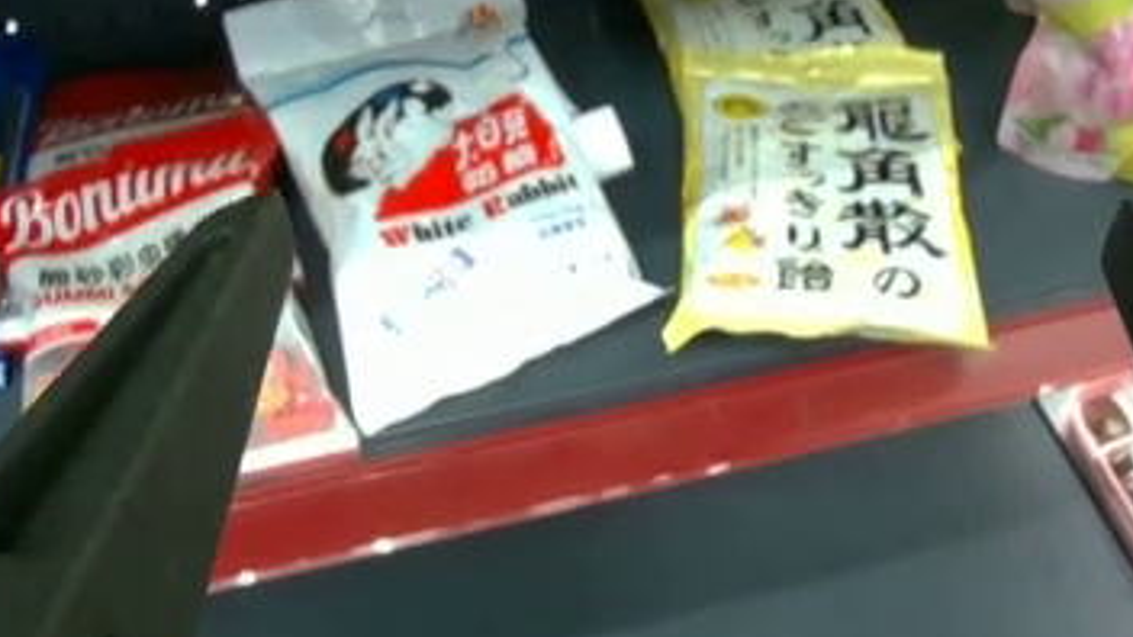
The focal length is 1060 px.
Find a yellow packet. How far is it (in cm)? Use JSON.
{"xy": [825, 191], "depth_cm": 47.2}
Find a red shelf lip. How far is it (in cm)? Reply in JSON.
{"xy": [339, 513], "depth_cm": 41.2}
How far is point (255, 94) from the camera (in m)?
0.483
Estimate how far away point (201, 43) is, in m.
0.579
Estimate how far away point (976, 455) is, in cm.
85.5
